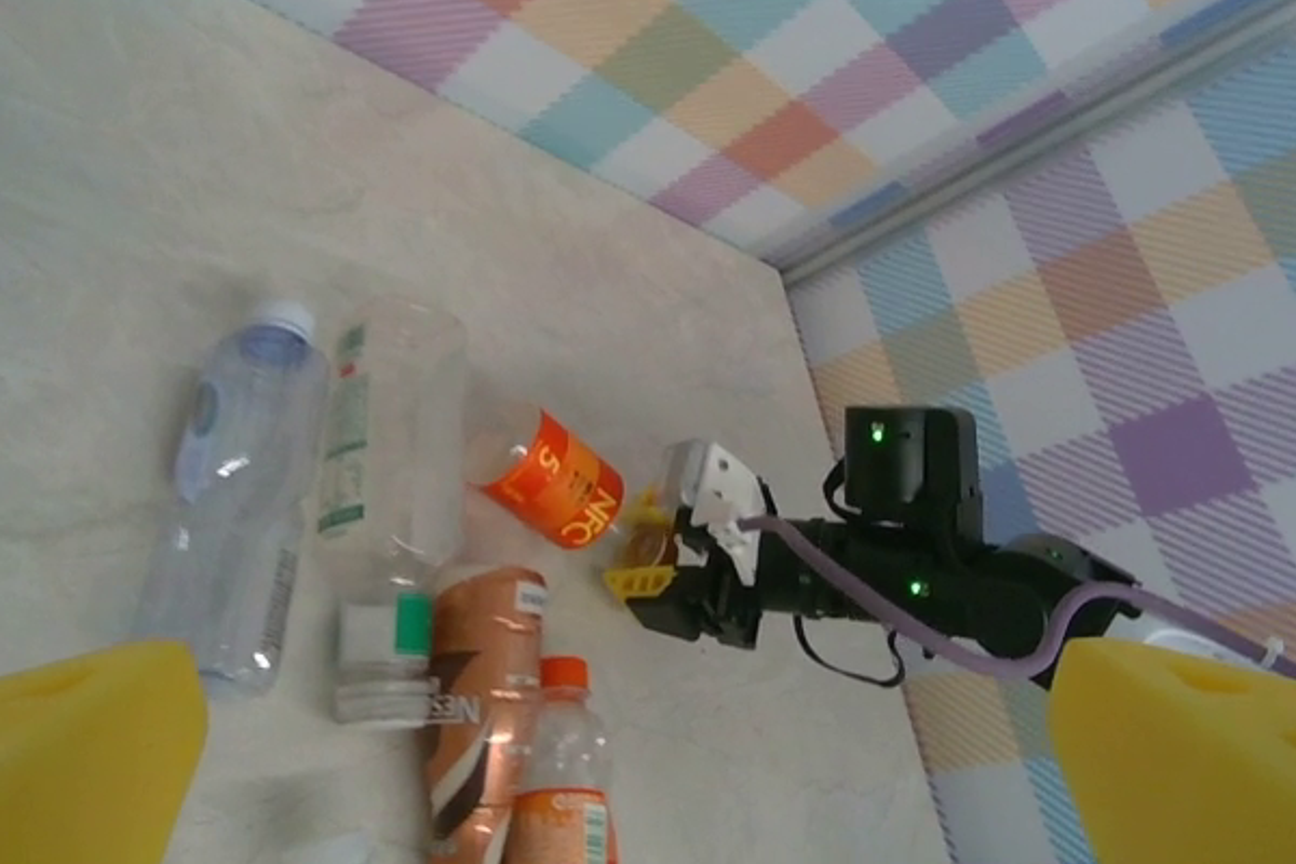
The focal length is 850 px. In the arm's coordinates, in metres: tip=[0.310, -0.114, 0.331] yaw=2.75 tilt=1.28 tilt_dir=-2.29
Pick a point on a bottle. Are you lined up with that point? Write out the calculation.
Bottle: pixel (221, 582)
Spot straight below the gripper: below the image
Offset right in the image ≈ 0.050 m
Offset up in the image ≈ 0.109 m
Image right, in the arm's axes = (cos(yaw), sin(yaw)) = (cos(2.75), sin(2.75)) = (-0.924, 0.382)
Image up, in the arm's axes = (-sin(yaw), cos(yaw)) = (-0.382, -0.924)
Move = offset right * image right + offset up * image up = 0.050 * (-0.924, 0.382) + 0.109 * (-0.382, -0.924) = (-0.088, -0.082) m
New position = tip + move = (0.310, -0.114) + (-0.088, -0.082) = (0.222, -0.196) m
Distance to move = sqrt((-0.088)^2 + (-0.082)^2) = 0.120 m
Lined up (within 0.02 m)? 0.120 >= 0.02, so no
